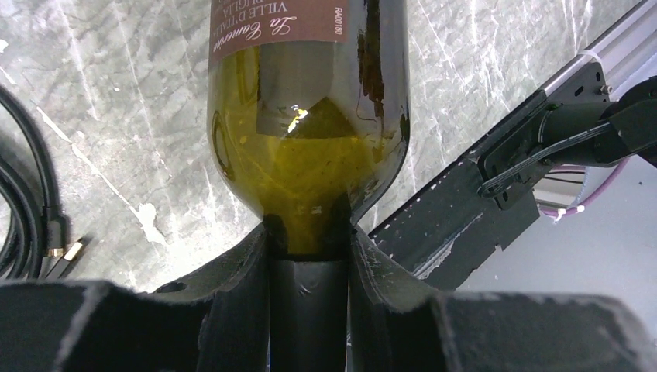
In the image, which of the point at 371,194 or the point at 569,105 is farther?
the point at 569,105

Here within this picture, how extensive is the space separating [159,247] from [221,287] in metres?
0.196

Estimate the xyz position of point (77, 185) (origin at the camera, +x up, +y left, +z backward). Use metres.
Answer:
(0.002, 0.163, -0.216)

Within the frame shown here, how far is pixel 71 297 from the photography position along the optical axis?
0.110 ft

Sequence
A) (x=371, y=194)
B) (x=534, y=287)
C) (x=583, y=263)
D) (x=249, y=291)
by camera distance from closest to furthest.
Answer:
1. (x=249, y=291)
2. (x=371, y=194)
3. (x=534, y=287)
4. (x=583, y=263)

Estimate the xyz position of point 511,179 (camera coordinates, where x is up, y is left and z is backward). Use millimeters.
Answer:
(9, -195, -351)

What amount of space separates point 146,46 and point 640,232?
65.4 centimetres

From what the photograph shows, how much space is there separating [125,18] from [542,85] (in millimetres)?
397

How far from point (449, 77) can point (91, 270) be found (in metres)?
0.332

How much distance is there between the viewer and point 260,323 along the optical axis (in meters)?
0.107

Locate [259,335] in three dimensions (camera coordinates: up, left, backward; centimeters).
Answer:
(-4.7, 2.2, -10.5)

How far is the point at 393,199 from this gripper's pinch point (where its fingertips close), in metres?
0.176

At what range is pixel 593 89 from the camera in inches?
15.08

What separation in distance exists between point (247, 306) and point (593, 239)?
517 mm

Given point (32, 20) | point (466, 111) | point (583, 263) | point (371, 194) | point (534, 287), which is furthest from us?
point (583, 263)

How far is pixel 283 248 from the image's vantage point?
0.114 metres

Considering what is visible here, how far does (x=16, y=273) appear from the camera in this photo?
0.668 feet

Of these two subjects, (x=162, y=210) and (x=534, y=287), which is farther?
(x=534, y=287)

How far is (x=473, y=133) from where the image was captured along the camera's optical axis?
1.102ft

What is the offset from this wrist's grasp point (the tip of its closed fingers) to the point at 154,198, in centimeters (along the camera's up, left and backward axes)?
(1.0, 11.6, -8.6)

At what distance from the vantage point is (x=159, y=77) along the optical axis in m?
0.224

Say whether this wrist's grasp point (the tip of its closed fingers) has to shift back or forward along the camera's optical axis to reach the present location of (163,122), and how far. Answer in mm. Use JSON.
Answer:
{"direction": "forward", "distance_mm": 80}

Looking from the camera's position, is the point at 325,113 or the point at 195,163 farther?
the point at 195,163

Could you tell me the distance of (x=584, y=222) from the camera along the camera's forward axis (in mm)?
428

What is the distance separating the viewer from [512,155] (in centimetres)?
34.8

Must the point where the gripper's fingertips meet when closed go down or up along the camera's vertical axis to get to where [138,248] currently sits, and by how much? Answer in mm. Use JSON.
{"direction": "down", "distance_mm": 25}

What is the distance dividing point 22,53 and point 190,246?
155 mm
